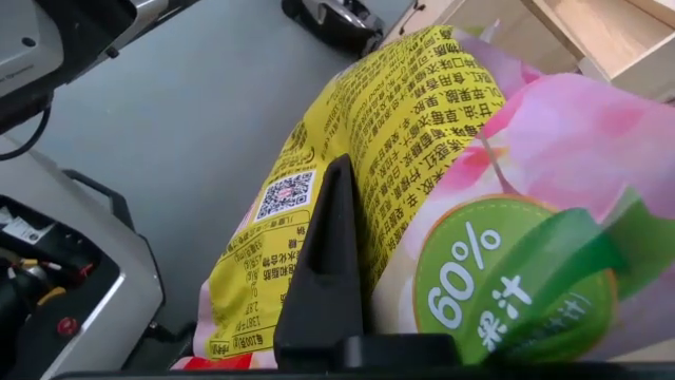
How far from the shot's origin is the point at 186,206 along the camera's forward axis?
1096mm

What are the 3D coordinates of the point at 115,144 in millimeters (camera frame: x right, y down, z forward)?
(-670, -135, 1033)

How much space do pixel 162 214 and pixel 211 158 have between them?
0.962 feet

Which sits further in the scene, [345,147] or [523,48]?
[523,48]

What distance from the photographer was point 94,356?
0.615 meters

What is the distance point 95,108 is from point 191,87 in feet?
1.083

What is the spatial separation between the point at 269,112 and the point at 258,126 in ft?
0.287

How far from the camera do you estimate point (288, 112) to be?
149.1 cm

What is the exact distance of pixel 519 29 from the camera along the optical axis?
776 mm

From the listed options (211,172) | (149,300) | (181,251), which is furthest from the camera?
(211,172)

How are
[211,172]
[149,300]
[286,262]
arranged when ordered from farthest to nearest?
[211,172], [149,300], [286,262]

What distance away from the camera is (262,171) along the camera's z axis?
4.468 feet

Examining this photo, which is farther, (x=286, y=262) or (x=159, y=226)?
(x=159, y=226)

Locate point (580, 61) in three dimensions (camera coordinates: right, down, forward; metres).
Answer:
(0.516, -0.269, 0.722)

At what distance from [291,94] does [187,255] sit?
82.5 cm

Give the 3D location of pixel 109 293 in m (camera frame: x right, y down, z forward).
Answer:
(-0.440, 0.204, 0.658)

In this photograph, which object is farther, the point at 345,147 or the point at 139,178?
the point at 139,178

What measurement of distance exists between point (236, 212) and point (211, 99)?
0.476 metres

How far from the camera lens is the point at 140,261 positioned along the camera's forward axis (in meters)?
0.721

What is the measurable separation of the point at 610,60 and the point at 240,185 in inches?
49.30

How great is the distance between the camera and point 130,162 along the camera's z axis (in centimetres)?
105.8

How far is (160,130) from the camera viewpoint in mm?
1159

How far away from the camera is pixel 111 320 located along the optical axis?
64.9 cm
